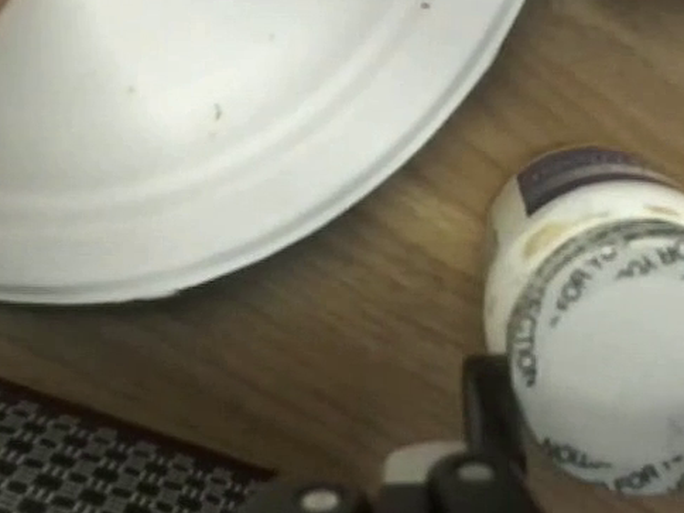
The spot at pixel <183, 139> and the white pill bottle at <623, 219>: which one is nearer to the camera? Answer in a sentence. It's the white pill bottle at <623, 219>.
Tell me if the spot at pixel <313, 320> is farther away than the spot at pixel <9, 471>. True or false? true
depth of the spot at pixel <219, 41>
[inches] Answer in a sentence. I'd estimate 8.7 inches.
